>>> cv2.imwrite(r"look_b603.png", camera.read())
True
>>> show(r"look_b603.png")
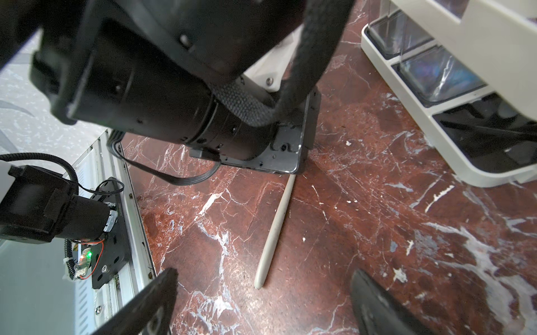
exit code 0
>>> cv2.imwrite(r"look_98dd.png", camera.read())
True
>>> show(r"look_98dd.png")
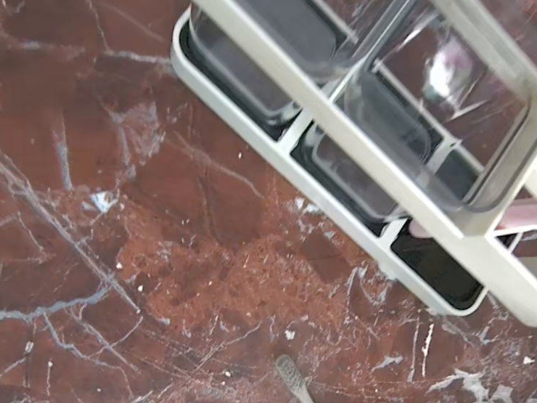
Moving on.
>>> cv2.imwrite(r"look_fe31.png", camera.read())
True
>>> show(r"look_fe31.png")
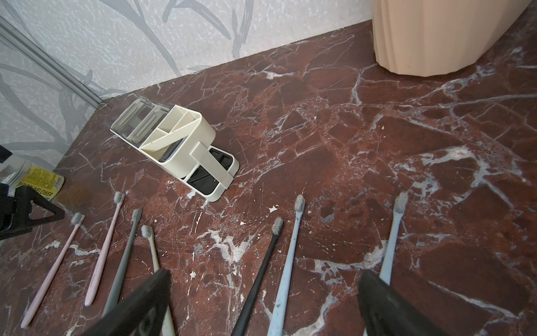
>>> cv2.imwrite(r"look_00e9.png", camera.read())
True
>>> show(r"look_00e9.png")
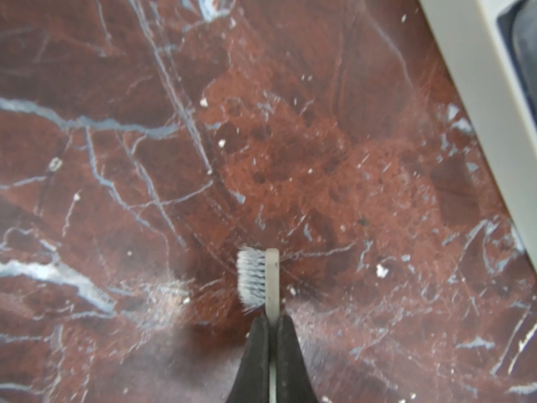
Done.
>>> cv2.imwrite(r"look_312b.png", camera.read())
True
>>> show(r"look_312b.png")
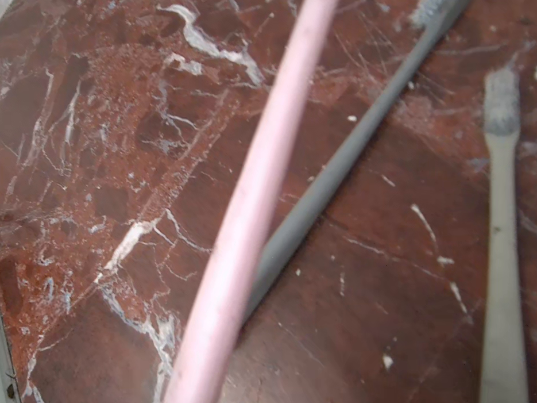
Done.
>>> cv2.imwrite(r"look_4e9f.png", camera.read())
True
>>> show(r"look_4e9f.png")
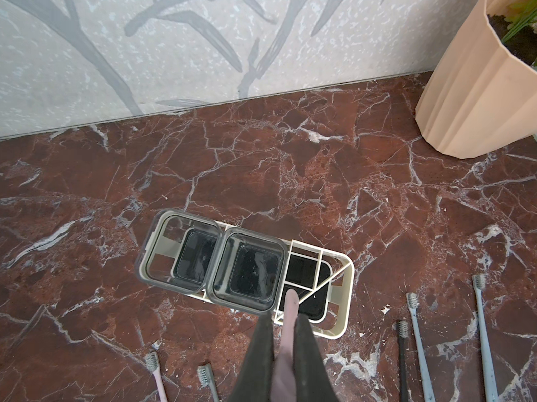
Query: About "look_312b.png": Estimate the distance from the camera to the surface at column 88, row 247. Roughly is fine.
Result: Approx. 229 mm
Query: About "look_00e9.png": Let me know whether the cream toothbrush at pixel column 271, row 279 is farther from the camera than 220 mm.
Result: No
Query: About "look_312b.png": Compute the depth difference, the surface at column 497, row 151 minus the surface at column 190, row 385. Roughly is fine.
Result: Approx. 86 mm
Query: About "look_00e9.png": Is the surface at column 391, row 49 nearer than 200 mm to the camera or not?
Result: Yes
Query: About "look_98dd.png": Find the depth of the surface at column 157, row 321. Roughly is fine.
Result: Approx. 265 mm
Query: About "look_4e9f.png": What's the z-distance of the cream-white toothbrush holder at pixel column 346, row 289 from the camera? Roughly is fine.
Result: Approx. 237 mm
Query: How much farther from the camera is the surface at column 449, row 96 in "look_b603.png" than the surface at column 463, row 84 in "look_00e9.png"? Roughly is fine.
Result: 84 mm
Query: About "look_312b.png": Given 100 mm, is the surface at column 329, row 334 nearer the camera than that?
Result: No
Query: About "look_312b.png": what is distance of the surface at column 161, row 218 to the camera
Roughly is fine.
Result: Approx. 216 mm
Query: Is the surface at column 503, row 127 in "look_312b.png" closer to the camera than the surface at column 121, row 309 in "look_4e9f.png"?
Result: Yes
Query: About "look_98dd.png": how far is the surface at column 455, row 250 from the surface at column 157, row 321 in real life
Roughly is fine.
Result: Approx. 159 mm
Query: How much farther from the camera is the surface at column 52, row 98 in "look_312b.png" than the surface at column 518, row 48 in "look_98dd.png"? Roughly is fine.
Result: 85 mm
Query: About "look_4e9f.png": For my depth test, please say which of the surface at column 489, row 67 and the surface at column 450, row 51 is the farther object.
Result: The surface at column 450, row 51
